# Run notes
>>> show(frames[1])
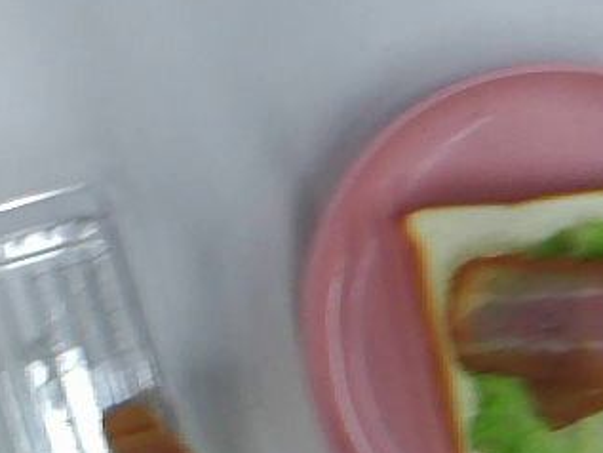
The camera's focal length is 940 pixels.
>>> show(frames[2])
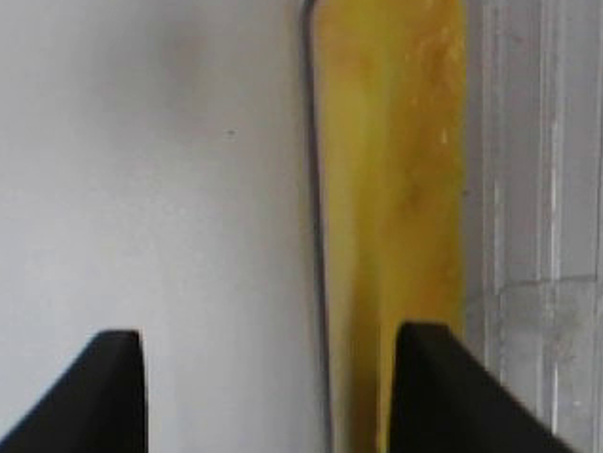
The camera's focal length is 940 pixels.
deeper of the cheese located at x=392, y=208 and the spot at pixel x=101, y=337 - The cheese located at x=392, y=208
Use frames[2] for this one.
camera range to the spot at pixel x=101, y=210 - 185 millimeters
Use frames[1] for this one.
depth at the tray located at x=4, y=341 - 351 millimeters
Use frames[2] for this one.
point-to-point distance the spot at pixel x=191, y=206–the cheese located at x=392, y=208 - 40 millimeters
